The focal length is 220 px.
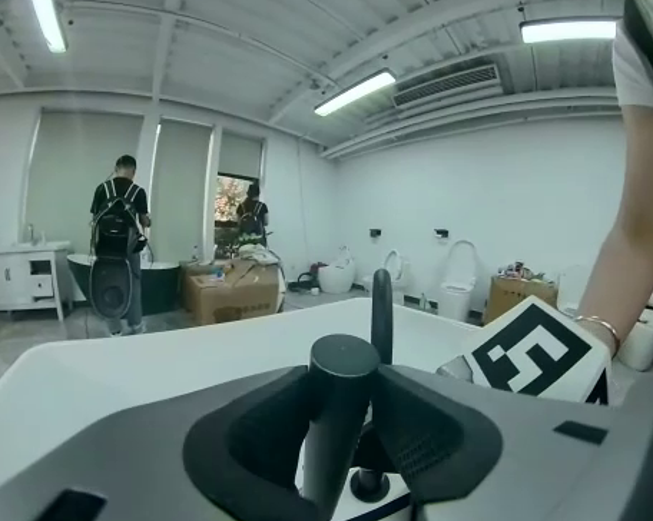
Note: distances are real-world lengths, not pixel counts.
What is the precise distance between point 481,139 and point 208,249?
5.282 m

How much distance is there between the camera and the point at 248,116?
3629 mm

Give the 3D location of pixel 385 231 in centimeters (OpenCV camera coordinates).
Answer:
(127.4, -63.4, 451.5)

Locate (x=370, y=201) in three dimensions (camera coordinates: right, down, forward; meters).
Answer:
(0.991, -1.364, 4.779)

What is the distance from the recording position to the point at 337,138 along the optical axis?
4922 mm

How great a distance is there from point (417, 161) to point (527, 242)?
2461mm

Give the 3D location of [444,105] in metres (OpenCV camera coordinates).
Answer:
(1.770, -2.381, 2.592)

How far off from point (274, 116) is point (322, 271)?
3.506 metres

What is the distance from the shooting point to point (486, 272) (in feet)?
9.927

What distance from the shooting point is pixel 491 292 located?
213.5 centimetres

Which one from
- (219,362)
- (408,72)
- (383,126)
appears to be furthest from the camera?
(383,126)

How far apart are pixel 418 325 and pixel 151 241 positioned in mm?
4321

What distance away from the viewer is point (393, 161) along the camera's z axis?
420.2 cm

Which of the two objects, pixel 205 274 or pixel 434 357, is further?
pixel 205 274

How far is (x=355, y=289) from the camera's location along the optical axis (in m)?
5.334

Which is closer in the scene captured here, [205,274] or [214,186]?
[205,274]

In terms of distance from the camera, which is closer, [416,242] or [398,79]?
[398,79]

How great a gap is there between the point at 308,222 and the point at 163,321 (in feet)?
12.061

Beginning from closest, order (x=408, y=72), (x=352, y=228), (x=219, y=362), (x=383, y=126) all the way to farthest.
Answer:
1. (x=219, y=362)
2. (x=408, y=72)
3. (x=383, y=126)
4. (x=352, y=228)

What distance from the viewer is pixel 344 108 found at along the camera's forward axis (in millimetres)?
3660

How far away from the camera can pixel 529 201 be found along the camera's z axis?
2388mm

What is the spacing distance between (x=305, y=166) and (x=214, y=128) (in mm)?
2209

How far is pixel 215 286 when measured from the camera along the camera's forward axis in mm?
2270
